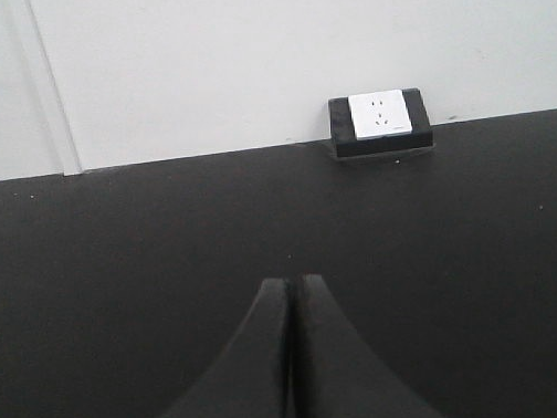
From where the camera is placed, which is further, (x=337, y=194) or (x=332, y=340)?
(x=337, y=194)

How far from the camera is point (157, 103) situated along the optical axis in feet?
2.838

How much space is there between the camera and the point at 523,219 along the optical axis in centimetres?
59.8

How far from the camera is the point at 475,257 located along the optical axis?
0.549 m

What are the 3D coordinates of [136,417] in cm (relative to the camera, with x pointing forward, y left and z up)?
(43.1, 10.7, -15.8)

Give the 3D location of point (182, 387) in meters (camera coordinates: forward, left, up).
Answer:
(0.452, 0.076, -0.143)

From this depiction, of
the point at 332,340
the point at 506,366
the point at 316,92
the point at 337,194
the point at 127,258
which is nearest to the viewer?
the point at 332,340

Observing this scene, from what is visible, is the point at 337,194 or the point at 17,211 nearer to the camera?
the point at 337,194

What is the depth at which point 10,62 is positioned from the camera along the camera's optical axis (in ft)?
2.728

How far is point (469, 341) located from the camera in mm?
450

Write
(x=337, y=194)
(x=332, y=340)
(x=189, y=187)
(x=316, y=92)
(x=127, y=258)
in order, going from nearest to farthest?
(x=332, y=340), (x=127, y=258), (x=337, y=194), (x=189, y=187), (x=316, y=92)

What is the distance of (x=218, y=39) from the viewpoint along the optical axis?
819 millimetres

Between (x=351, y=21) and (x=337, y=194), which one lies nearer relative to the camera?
(x=337, y=194)

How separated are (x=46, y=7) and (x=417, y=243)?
2.042 ft

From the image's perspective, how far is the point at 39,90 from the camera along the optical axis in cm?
84.9

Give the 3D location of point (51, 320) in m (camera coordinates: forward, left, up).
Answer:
(0.558, 0.224, -0.109)

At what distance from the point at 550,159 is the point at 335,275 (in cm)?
36.5

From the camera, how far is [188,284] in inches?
22.79

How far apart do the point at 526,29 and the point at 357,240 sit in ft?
1.529

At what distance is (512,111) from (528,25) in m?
0.134

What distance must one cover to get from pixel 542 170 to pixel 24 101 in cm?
75.9

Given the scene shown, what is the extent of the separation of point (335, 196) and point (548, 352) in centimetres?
33.7

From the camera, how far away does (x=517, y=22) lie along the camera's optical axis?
2.645 feet
